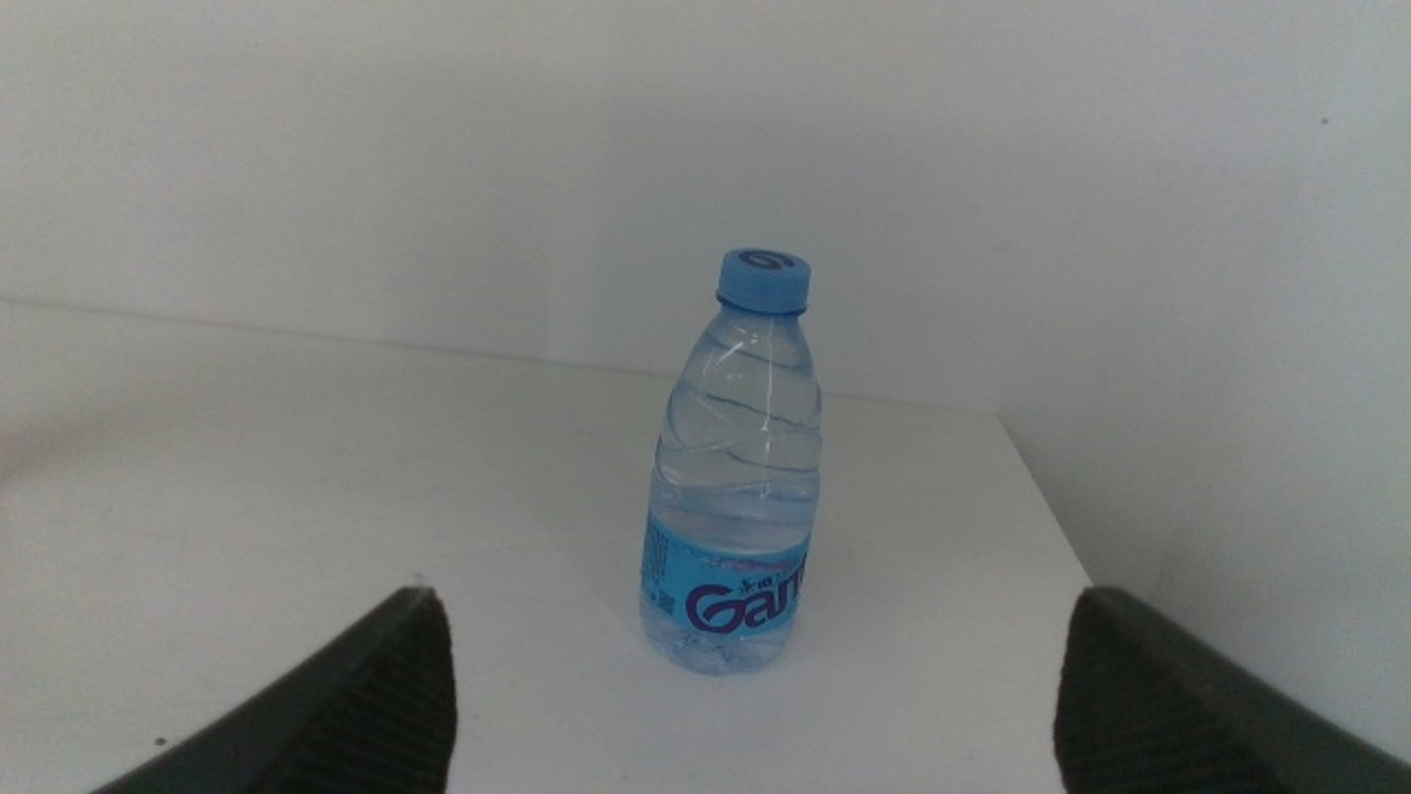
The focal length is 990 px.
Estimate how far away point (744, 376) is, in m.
0.348
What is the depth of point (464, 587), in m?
0.427
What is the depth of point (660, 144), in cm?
58.5
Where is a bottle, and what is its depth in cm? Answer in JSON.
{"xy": [733, 508], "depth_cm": 35.8}
